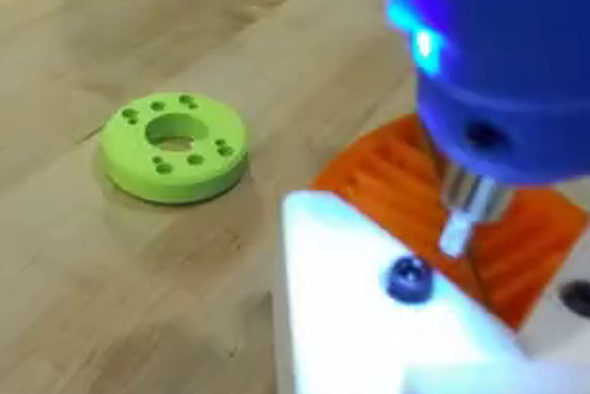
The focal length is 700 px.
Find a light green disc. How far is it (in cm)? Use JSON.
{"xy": [175, 133], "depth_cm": 44.2}
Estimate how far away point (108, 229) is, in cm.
38.6
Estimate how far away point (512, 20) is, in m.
0.106
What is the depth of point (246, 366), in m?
0.323
